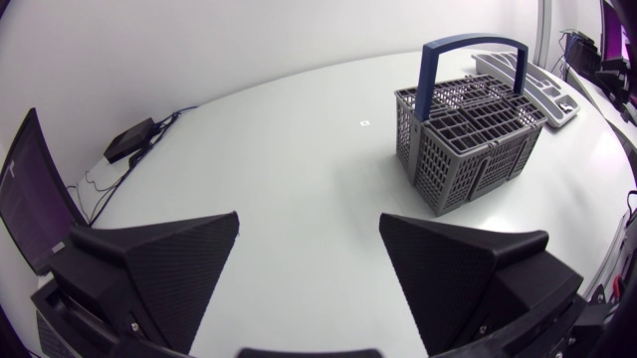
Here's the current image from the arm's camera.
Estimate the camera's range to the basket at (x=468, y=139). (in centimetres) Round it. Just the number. 20
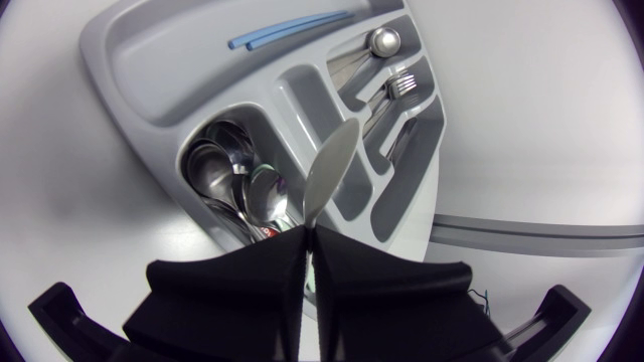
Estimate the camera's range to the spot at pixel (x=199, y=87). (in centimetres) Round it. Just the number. 13
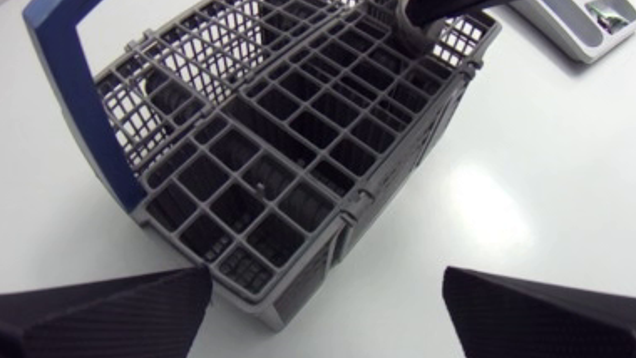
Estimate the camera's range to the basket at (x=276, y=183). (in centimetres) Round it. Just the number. 15
